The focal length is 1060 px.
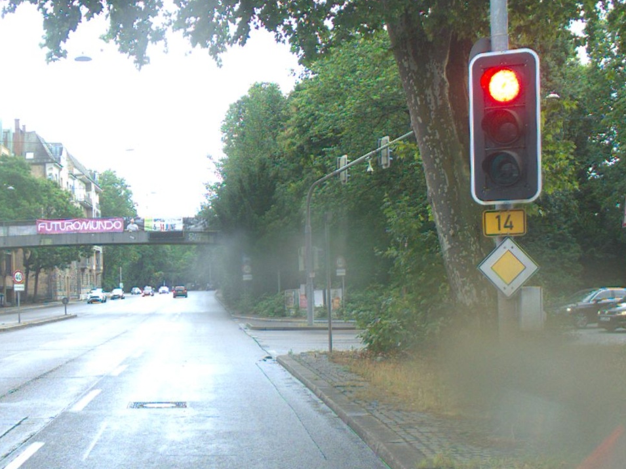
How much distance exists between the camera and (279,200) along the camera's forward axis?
229ft

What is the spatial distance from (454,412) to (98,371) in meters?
10.5

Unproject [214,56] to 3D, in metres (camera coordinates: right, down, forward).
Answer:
(-2.61, -4.46, 27.93)

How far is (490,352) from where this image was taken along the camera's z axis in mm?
21655

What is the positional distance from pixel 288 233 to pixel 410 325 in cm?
3959

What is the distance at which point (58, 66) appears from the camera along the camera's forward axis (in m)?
18.9

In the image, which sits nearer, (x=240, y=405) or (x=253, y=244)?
(x=240, y=405)

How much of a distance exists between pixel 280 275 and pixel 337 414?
47492 mm

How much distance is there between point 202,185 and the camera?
73.6m

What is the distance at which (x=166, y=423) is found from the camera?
12.0 metres

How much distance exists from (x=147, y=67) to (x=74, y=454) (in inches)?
671

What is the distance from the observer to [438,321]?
69.0 ft

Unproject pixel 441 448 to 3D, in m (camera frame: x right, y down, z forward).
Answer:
(1.14, 1.82, 9.50)

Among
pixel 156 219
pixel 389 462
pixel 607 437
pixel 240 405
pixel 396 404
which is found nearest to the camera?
pixel 389 462

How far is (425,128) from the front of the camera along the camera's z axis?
23185 millimetres

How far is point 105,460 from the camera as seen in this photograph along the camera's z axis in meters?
9.43

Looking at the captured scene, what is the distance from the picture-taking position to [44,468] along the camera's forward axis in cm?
901

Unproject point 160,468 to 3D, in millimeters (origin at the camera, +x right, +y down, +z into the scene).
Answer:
(-1316, 1938, 9059)

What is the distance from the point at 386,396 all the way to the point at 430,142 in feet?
34.0

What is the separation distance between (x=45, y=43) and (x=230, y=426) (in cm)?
883

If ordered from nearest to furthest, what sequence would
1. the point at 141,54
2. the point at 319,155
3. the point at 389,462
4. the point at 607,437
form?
the point at 389,462 < the point at 607,437 < the point at 141,54 < the point at 319,155

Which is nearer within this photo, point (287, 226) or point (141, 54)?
point (141, 54)

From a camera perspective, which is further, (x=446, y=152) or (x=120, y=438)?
(x=446, y=152)
